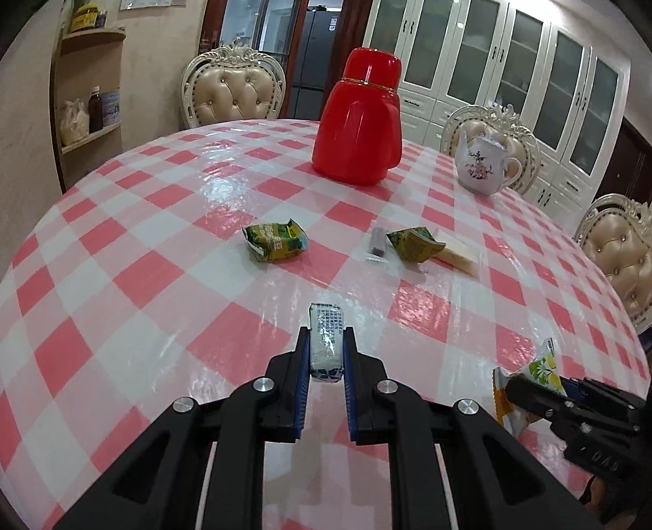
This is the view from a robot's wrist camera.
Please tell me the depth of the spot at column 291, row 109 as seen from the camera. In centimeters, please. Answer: 249.9 cm.
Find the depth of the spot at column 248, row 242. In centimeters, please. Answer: 22.9 cm.
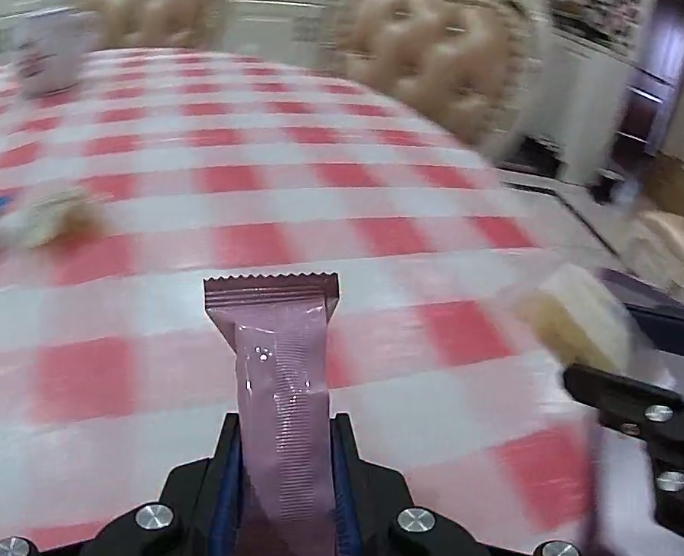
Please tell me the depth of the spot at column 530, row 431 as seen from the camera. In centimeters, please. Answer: 23.7 cm.
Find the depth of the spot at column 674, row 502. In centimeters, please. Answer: 9.9 cm.
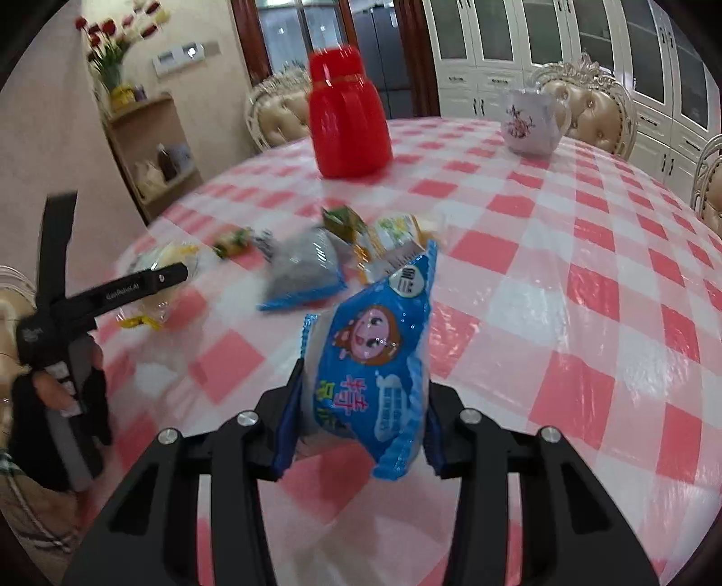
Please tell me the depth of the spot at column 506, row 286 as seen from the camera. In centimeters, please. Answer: 20.1 cm.
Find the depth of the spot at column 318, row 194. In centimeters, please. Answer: 40.6 cm.
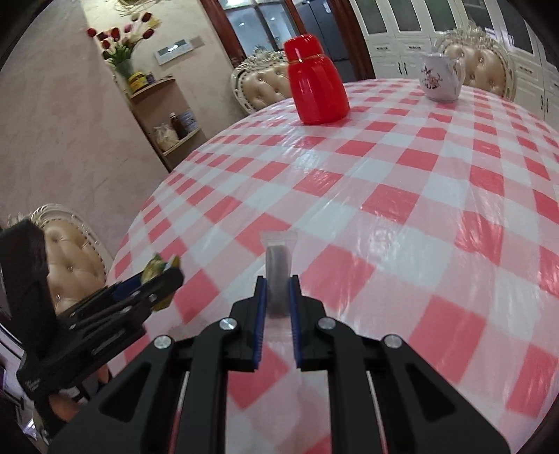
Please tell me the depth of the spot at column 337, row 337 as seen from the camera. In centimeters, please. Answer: 6.9 cm.
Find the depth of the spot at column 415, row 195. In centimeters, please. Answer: 21.1 cm.
